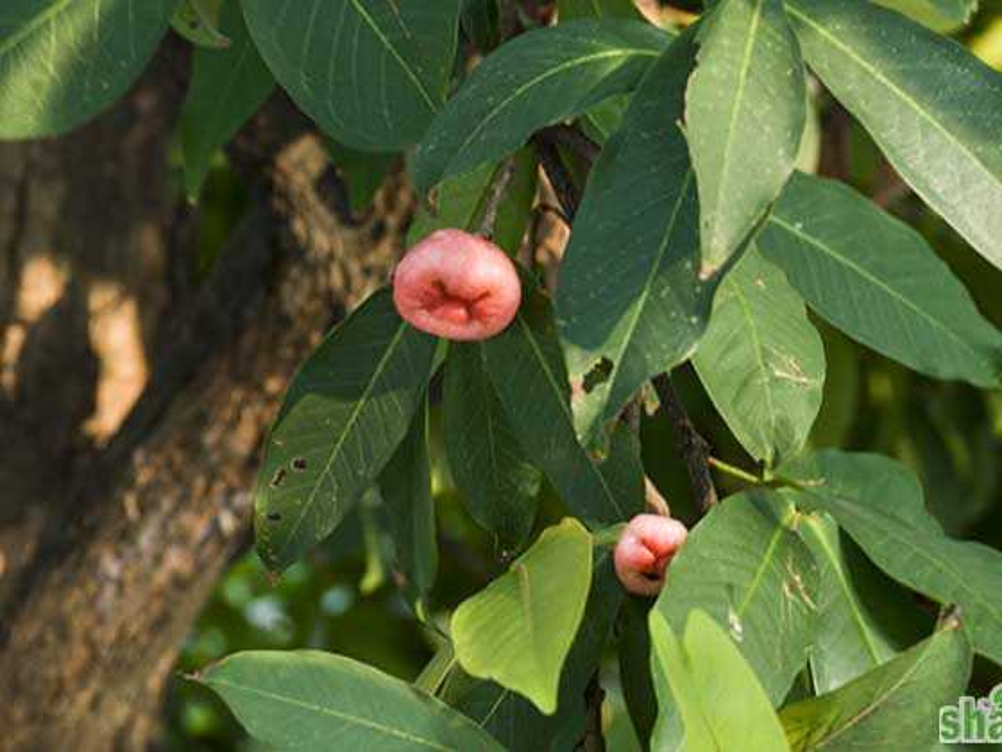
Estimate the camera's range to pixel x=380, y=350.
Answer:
I'd say 140.0 cm.
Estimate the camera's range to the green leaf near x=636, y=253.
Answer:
I'd say 124.4 cm.
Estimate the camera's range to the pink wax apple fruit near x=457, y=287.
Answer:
I'd say 130.4 cm.
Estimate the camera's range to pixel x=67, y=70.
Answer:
I'd say 139.7 cm.
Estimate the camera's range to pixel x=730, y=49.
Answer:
I'd say 123.9 cm.
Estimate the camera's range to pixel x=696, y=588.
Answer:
I'd say 128.7 cm.
